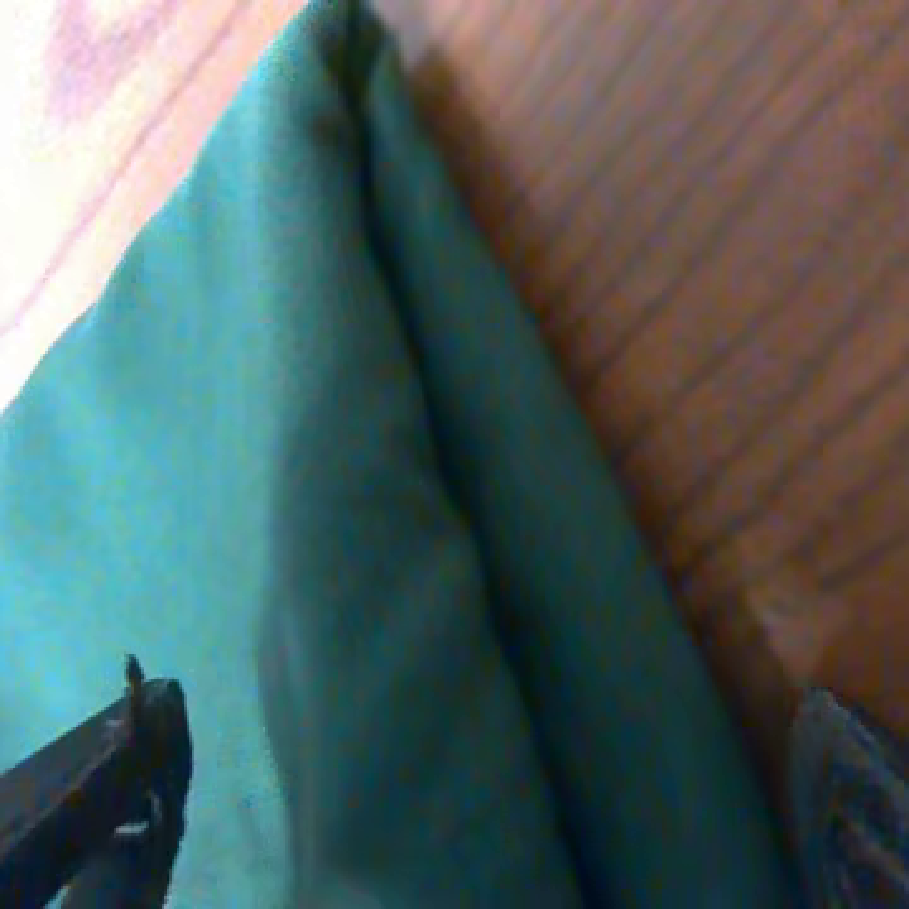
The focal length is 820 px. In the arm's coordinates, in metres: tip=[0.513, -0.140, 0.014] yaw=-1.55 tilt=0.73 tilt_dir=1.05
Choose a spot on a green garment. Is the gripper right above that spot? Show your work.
Green garment: at (412, 521)
Going straight down, the gripper lands at: (490, 751)
Error right in the image ≈ -0.011 m
Error up in the image ≈ 0.025 m
Image right, in the arm's axes = (cos(yaw), sin(yaw)) = (cos(-1.55), sin(-1.55)) = (0.021, -1.000)
Image up, in the arm's axes = (-sin(yaw), cos(yaw)) = (1.000, 0.021)
Move = error right × image right + error up × image up = -0.011 × (0.021, -1.000) + 0.025 × (1.000, 0.021) = (0.025, 0.012) m
New position = tip + move = (0.513, -0.140) + (0.025, 0.012) = (0.538, -0.128) m
Distance to move = √(0.025² + 0.012²) = 0.028 m
Lined up (within 0.02 m)? 0.028 ≥ 0.02, so no
